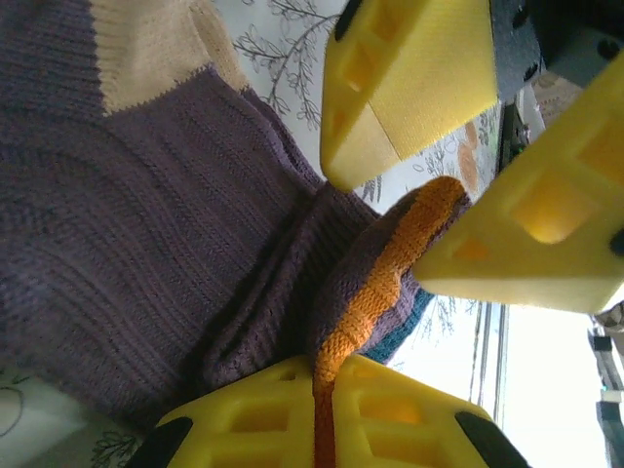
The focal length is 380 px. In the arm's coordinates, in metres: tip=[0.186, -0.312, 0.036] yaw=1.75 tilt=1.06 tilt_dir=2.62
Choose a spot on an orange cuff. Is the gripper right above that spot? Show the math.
Orange cuff: at (390, 273)
Going straight down, the gripper lands at: (269, 370)
Offset right in the image ≈ 0.001 m
Offset up in the image ≈ 0.023 m
Image right, in the arm's axes = (cos(yaw), sin(yaw)) = (cos(1.75), sin(1.75)) = (-0.178, 0.984)
Image up, in the arm's axes = (-sin(yaw), cos(yaw)) = (-0.984, -0.178)
Move = offset right × image right + offset up × image up = 0.001 × (-0.178, 0.984) + 0.023 × (-0.984, -0.178) = (-0.023, -0.003) m
New position = tip + move = (0.186, -0.312) + (-0.023, -0.003) = (0.163, -0.315) m
Distance to move = √((-0.023)² + (-0.003)²) = 0.023 m
Lined up (within 0.02 m)? 0.023 ≥ 0.02, so no
